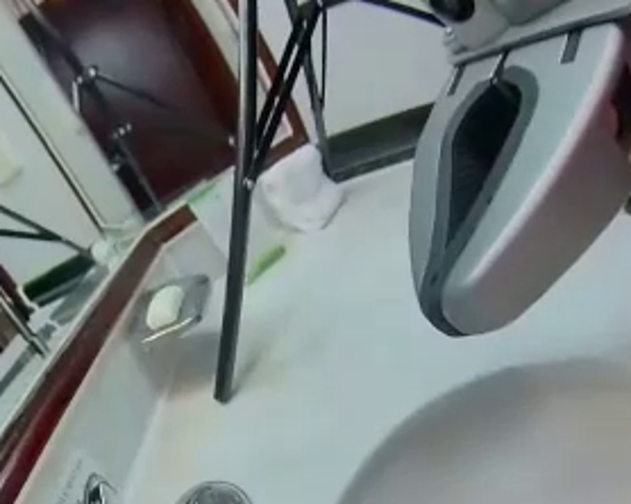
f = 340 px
Comparing point (x=180, y=264) with point (x=421, y=318), the object at greater depth is point (x=180, y=264).
Straight-line distance, point (x=30, y=482) to point (x=180, y=264): 36.7 cm.
The camera is separated from point (x=253, y=266) by 51.0 cm.
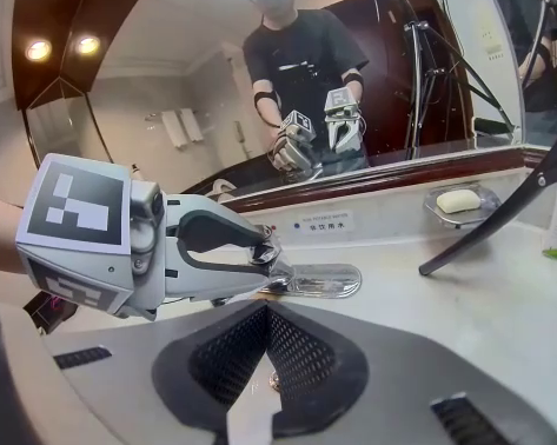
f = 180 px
Comparing the faucet at (x=320, y=281) with point (x=419, y=279), the object at greater depth is the faucet at (x=320, y=281).
Straight-line distance, the faucet at (x=320, y=281) to point (x=346, y=211): 12.5 cm.
The camera is separated from point (x=213, y=107) by 162.7 cm.
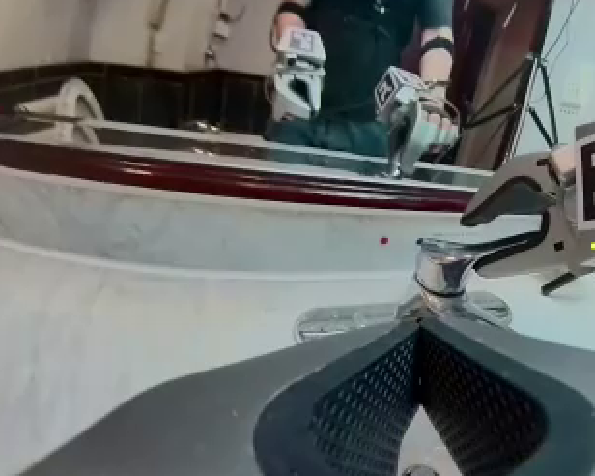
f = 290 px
Comparing point (x=528, y=308) with the faucet at (x=451, y=267), the object at greater depth is point (x=528, y=308).
Straight-line distance, point (x=165, y=105) to the faucet at (x=451, y=267): 181.3 cm.
The camera is separated from point (x=163, y=295) by 33.5 cm.
